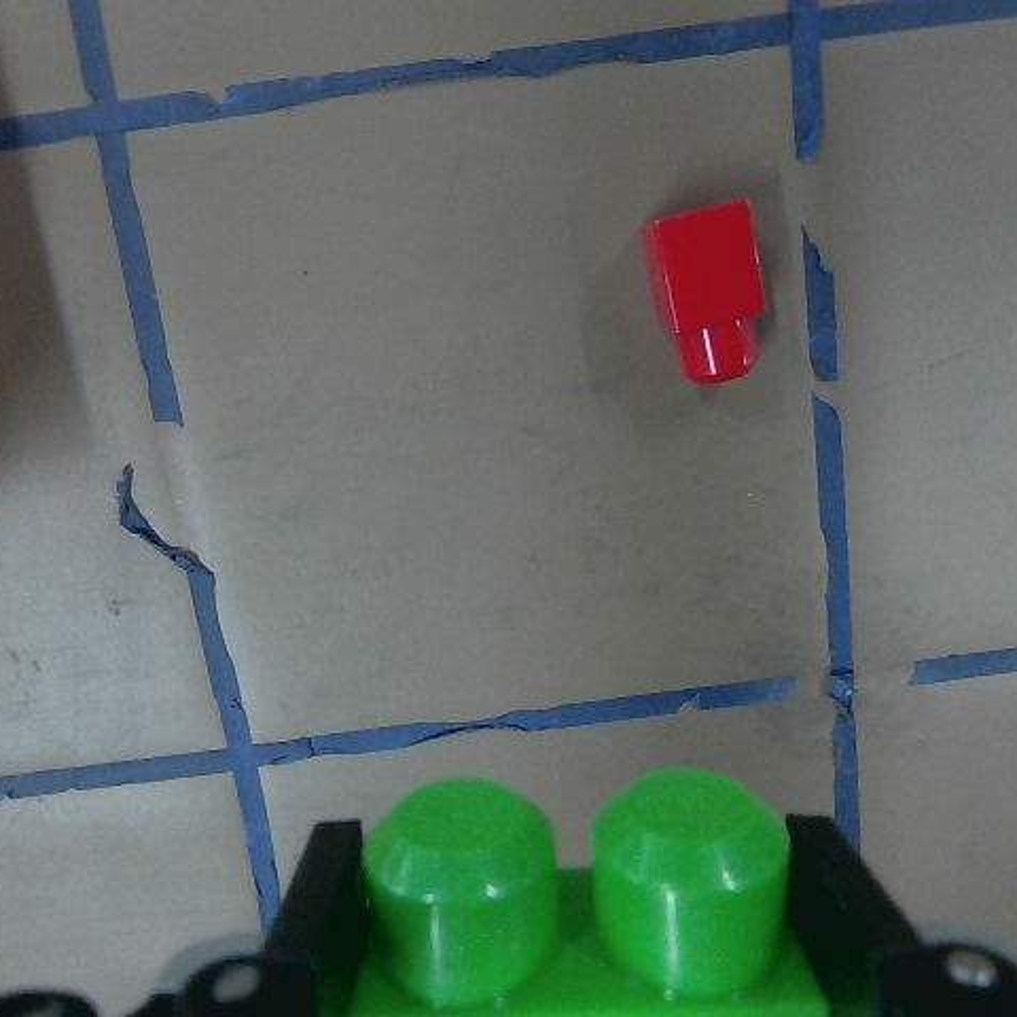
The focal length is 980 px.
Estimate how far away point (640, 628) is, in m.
0.38
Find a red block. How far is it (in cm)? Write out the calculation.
Location: (702, 253)
Endpoints: (695, 211), (727, 380)
Apparent span = √((727 − 695)² + (380 − 211)²) = 172 px
Real span ≈ 5.6 cm
Distance from the camera = focal length × real span / apparent span = 980 × 5.6 / 172 = 31.9 cm
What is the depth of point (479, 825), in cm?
13.3
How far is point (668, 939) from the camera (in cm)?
12.4
